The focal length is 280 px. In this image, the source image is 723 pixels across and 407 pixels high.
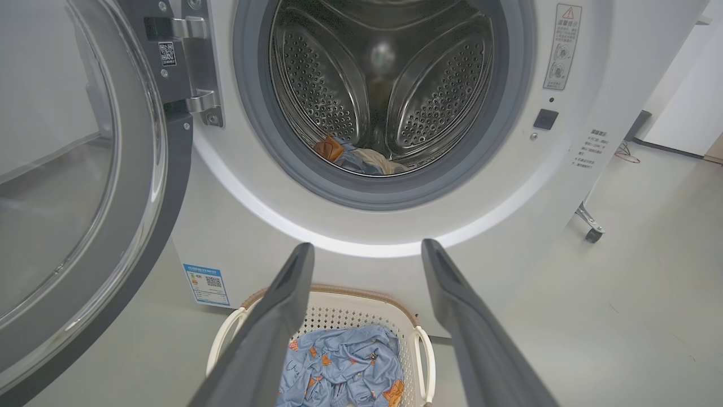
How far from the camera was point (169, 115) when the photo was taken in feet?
0.890

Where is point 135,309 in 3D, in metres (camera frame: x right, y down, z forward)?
(-0.424, 0.215, 0.505)

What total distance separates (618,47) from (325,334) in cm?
55.3

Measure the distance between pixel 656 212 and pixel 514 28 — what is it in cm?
164.6

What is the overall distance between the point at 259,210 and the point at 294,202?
48 millimetres

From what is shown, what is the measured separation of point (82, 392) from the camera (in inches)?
15.62

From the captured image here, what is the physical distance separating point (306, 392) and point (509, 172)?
43.8cm

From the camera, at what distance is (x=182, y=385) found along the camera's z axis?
43.2 centimetres

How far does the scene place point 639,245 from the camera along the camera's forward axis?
101.3 cm

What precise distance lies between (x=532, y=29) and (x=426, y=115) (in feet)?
1.180

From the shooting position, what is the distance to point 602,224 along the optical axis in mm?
1087

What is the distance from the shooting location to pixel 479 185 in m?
0.368

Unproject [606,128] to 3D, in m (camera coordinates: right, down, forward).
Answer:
(0.274, -0.074, 0.300)

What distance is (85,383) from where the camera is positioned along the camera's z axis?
40.6cm

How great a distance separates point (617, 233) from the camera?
105.6cm

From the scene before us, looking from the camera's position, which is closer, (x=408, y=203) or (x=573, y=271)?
(x=408, y=203)

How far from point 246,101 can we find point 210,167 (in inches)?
3.86

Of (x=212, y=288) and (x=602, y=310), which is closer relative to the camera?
(x=212, y=288)

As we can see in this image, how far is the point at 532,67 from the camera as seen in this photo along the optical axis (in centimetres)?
28.8

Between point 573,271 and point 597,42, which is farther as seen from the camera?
point 573,271

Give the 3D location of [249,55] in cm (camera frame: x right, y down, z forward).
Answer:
(-12.0, -15.1, 29.7)

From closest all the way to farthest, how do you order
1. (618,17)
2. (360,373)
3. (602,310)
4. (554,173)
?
(618,17), (554,173), (360,373), (602,310)

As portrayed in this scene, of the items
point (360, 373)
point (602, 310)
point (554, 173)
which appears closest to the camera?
point (554, 173)
